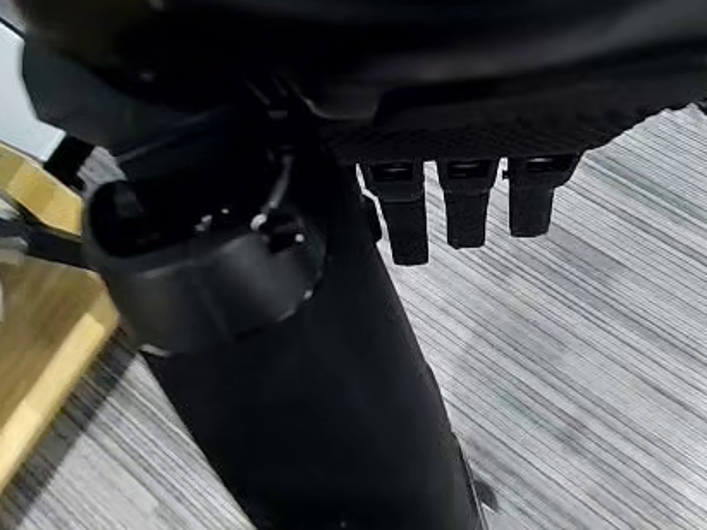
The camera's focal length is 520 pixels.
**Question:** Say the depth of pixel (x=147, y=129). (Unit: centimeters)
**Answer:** 6.8 centimeters

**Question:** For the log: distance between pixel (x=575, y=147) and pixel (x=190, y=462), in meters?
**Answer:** 0.670 meters

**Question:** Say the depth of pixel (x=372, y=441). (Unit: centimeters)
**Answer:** 8.7 centimeters

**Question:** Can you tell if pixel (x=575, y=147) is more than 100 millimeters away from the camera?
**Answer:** No

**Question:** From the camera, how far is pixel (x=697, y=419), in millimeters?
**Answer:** 513 millimeters

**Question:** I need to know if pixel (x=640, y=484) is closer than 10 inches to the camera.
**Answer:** No

